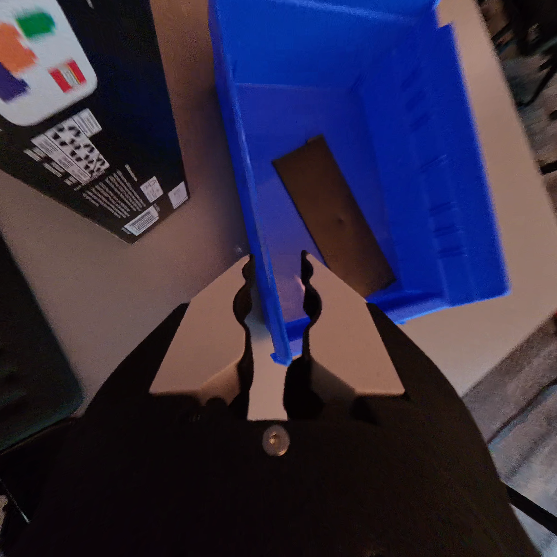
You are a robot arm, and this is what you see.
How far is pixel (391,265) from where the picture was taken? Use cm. 29.5 cm
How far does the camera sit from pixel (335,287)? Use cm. 10.3 cm
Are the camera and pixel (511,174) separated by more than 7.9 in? yes
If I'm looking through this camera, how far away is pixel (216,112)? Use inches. 9.6 in
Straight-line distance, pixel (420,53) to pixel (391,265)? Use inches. 8.5 in
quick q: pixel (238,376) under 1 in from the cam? no
